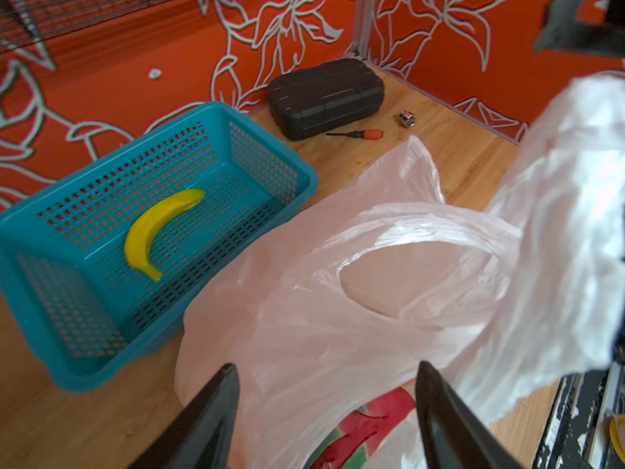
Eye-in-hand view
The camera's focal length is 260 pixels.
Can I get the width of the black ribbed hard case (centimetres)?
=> ~14.0 centimetres
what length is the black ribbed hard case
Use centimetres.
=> ~25.3 centimetres
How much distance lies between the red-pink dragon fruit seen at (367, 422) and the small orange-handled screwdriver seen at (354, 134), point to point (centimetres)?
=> ~49.2 centimetres
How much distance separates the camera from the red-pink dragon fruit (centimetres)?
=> ~26.1 centimetres
